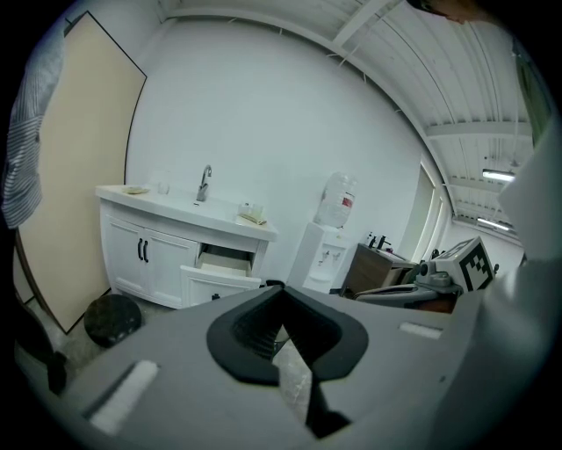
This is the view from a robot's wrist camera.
Going straight from the point at [248, 240] to the white sink cabinet @ [168, 254] covers 424 mm.
Going straight from the drawer @ [223, 260] to the faucet @ [204, 183] covers 568 mm.
Going straight from the point at [359, 185] to the point at [283, 164] covers 858 mm.
Going straight from the point at [337, 155] to the point at [216, 118] covers 1089 mm.
Going straight from the point at [377, 131] to the point at [318, 171] covers 1016 mm.
From where the picture was taken, the drawer @ [223, 260] is about 651 mm away.
